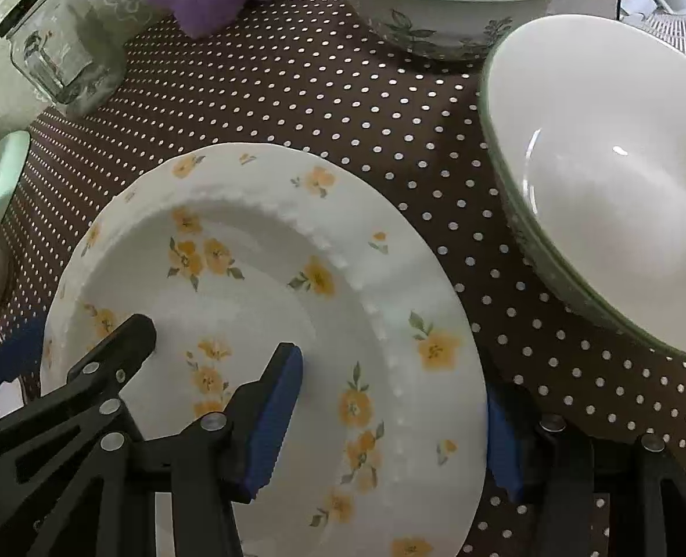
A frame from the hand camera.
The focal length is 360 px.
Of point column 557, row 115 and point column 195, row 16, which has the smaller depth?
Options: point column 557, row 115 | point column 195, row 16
point column 557, row 115
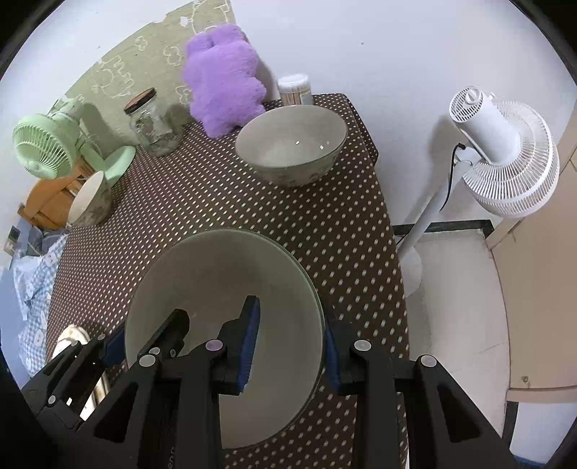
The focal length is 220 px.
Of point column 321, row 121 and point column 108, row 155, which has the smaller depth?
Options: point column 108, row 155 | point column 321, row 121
point column 321, row 121
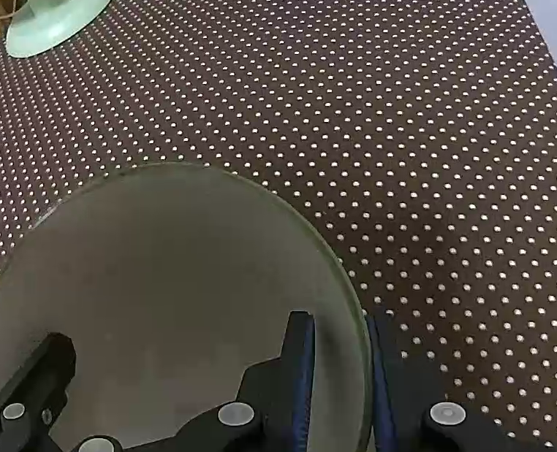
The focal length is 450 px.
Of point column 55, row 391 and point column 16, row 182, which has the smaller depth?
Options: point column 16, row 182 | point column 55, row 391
point column 55, row 391
